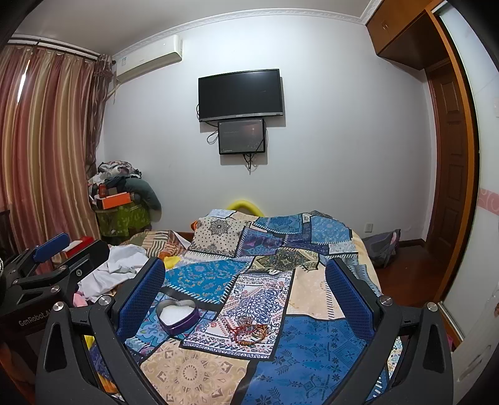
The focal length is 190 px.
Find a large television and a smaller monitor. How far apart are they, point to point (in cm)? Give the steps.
Large television: at (252, 93), depth ≈ 143.2 cm
Smaller monitor: at (239, 137), depth ≈ 154.0 cm
Difference across the image ≈ 39.0 cm
Depth difference = 154.0 − 143.2 = 10.8 cm
Straight-line distance = √(difference across the image² + depth difference²) = √(39.0² + 10.8²) = 40.5 cm
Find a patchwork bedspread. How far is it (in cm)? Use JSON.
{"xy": [273, 336], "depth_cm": 28.6}
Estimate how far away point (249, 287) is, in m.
0.500
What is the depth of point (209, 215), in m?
1.005
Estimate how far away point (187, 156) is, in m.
1.736
